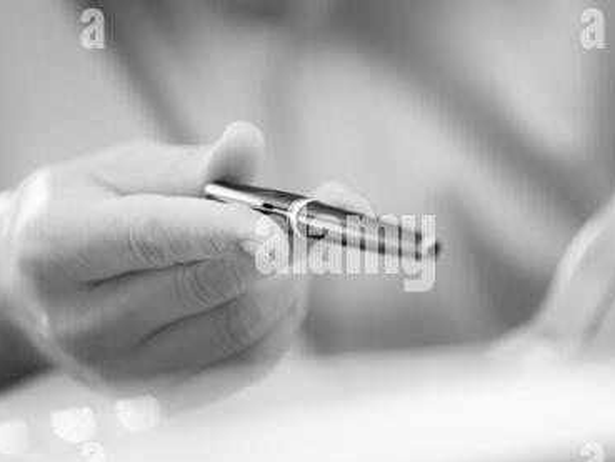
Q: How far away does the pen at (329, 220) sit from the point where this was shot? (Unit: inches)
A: approximately 22 in
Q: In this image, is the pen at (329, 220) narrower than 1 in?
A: yes
